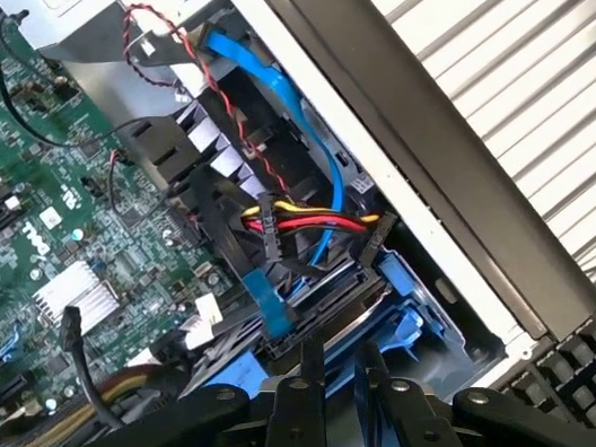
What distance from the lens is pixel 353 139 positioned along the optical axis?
17.6 centimetres

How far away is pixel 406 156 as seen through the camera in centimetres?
17.6

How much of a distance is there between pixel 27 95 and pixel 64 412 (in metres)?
0.228

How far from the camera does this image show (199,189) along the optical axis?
0.181 meters

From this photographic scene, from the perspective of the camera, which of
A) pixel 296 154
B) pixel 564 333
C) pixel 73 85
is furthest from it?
pixel 73 85

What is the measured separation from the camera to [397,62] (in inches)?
6.94

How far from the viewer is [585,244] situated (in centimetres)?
35.6

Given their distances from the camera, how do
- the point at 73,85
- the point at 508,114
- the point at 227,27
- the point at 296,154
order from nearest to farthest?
1. the point at 227,27
2. the point at 296,154
3. the point at 73,85
4. the point at 508,114

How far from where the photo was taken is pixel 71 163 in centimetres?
32.9

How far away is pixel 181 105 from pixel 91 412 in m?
0.215

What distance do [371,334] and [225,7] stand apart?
0.172m

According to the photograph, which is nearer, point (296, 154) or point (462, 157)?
point (462, 157)

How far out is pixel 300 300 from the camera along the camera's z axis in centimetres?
20.1

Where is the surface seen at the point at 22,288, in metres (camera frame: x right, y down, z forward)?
(-0.203, 0.048, 0.326)

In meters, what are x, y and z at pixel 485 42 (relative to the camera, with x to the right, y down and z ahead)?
(0.154, -0.148, 0.359)

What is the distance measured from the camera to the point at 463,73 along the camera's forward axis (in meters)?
0.359

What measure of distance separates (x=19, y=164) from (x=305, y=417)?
326 millimetres

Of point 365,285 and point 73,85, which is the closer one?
point 365,285

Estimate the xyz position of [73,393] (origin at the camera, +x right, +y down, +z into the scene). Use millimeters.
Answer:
(-164, 124, 324)

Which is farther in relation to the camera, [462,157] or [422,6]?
[422,6]

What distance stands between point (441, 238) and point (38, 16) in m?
0.245

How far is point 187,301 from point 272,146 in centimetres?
14.4

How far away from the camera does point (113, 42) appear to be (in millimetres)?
275
